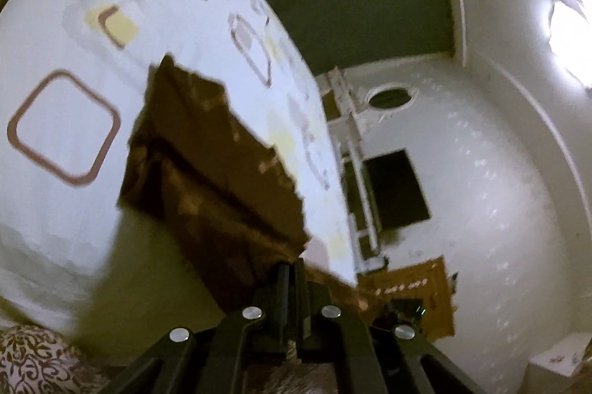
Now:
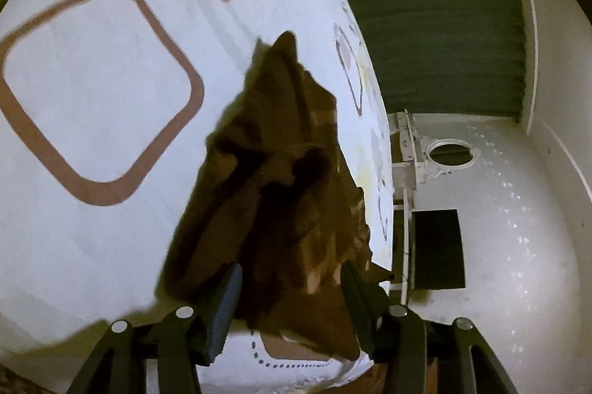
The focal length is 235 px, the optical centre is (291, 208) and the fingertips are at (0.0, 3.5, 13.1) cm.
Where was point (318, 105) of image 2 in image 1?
[207, 95]
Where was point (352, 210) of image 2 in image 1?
[263, 166]
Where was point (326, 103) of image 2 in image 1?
[214, 92]
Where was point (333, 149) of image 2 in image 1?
[229, 123]
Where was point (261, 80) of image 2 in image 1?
[155, 94]
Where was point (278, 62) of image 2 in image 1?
[162, 79]
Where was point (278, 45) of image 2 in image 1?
[161, 68]
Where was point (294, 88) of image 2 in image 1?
[176, 91]
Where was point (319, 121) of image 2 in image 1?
[211, 106]
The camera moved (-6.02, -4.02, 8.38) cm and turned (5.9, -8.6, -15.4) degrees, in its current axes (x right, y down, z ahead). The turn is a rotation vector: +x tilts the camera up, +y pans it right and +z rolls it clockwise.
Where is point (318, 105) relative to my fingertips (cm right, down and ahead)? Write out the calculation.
Same point in image 1: (207, 95)
Lens distortion: too large to triangulate
Depth by eye ≈ 23.5 cm
Right of the camera ≈ 2.9 cm
Down from the camera ≈ -11.1 cm
Offset = (right, down, depth) - fingertips = (2.9, -11.1, 23.5) - (0.0, 3.5, 13.1) = (2.9, -14.6, 10.4) cm
Would the fingertips close on that exact spot? no
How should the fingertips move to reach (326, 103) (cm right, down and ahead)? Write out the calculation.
Same point in image 1: (214, 92)
Lens distortion: too large to triangulate
Depth by eye ≈ 24.3 cm
Right of the camera ≈ 4.0 cm
Down from the camera ≈ -11.7 cm
Offset = (right, down, depth) - fingertips = (4.0, -11.7, 24.3) - (0.0, 3.5, 13.1) = (4.0, -15.2, 11.2) cm
Would the fingertips close on that exact spot? no
